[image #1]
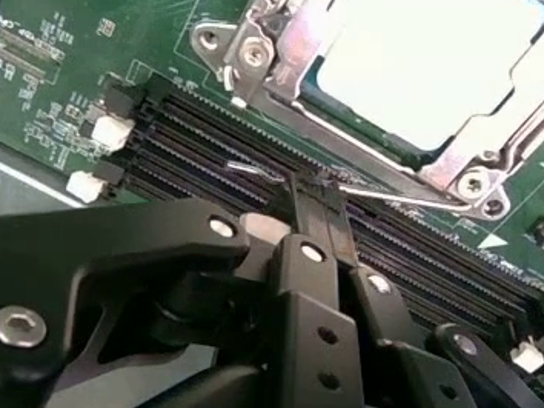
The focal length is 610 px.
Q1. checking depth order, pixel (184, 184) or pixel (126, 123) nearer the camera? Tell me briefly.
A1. The nearer one is pixel (126, 123).

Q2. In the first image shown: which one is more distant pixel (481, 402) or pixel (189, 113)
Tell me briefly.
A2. Pixel (189, 113) is farther.

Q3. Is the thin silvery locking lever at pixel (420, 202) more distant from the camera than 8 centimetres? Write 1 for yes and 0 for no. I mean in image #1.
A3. 1

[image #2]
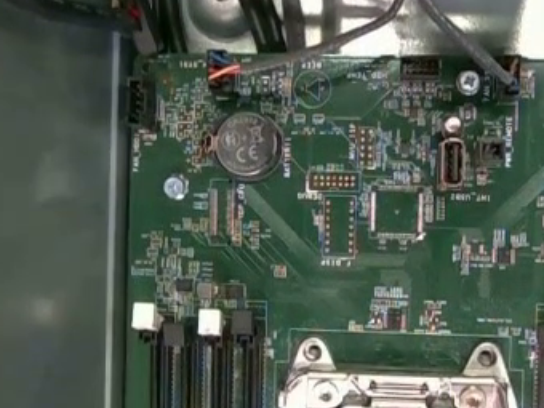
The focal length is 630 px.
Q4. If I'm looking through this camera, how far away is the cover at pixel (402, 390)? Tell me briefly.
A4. It's 19.3 centimetres away.

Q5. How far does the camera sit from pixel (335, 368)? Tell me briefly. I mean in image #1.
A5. 8.4 centimetres from the camera.

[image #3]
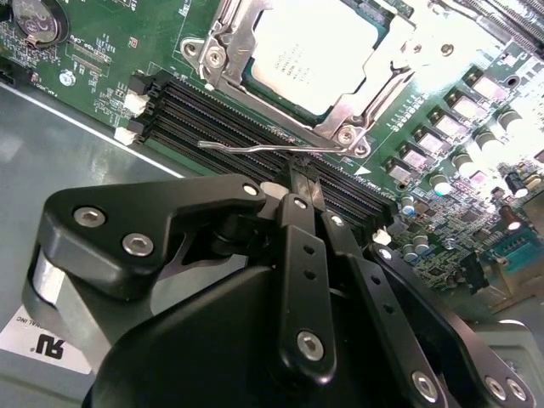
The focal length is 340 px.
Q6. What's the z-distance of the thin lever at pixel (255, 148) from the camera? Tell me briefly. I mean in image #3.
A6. The camera is 17.5 centimetres from the thin lever at pixel (255, 148).

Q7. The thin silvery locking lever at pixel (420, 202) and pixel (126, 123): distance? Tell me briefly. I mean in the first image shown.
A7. Around 8.7 centimetres, point to point.

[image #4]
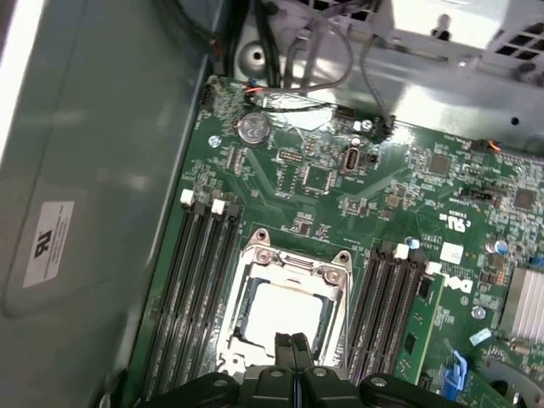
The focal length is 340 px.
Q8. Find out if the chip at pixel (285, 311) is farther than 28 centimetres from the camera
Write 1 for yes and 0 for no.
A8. 0

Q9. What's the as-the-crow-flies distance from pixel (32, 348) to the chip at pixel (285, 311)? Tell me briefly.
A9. Straight line: 13.2 centimetres.

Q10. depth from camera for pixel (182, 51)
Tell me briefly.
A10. I'd say 18.3 centimetres.

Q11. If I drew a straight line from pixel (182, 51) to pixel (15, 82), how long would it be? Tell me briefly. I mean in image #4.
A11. Approximately 12.1 centimetres.

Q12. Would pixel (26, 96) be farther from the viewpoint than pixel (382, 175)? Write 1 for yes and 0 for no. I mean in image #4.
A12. 0

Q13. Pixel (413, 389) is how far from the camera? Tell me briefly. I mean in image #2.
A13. The camera is 19.2 centimetres from pixel (413, 389).

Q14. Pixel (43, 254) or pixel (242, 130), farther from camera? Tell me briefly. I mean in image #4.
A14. pixel (242, 130)

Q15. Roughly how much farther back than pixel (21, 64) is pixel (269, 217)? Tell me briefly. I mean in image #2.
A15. Approximately 4.4 centimetres.

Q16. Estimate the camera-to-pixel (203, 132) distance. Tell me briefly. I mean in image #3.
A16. About 17.6 centimetres.

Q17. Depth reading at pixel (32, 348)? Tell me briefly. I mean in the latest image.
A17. That's 12.5 centimetres.

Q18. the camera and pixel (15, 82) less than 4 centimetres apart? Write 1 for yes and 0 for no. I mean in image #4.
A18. 0

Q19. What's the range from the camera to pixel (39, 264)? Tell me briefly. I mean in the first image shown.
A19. It's roughly 8.1 centimetres from the lens.

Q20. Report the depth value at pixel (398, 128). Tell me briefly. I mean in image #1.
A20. Its depth is about 16.3 centimetres.

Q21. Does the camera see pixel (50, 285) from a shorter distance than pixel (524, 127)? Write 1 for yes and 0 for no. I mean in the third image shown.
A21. 1

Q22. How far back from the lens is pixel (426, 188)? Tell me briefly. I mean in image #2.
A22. Estimated at 19.9 centimetres.

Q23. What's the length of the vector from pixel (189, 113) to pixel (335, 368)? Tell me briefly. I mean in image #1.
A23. It comes to 10.5 centimetres.

